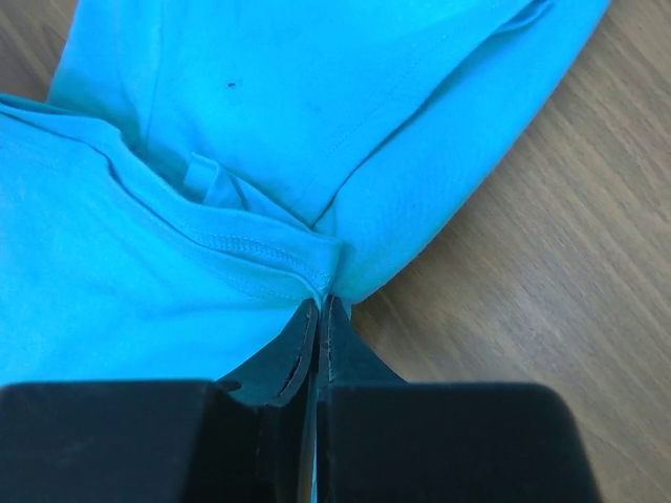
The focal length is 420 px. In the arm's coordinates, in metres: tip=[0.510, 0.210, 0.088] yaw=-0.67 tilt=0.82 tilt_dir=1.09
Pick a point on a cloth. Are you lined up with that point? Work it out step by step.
Cloth: pixel (232, 161)
Where the gripper would land if lowered straight down: (339, 294)
Offset right in the picture ~ -0.052 m
Offset up in the picture ~ 0.059 m
Picture right, in the arm's axes = (cos(yaw), sin(yaw)) = (cos(-0.67), sin(-0.67)) = (0.784, -0.621)
Picture up, in the arm's axes = (-sin(yaw), cos(yaw)) = (0.621, 0.784)
Move = offset right * picture right + offset up * picture up = -0.052 * (0.784, -0.621) + 0.059 * (0.621, 0.784) = (-0.004, 0.079) m
New position = tip + move = (0.510, 0.210) + (-0.004, 0.079) = (0.506, 0.289) m
Length of the move = sqrt((-0.004)**2 + 0.079**2) = 0.079 m
Lined up (within 0.02 m)? 0.079 >= 0.02, so no
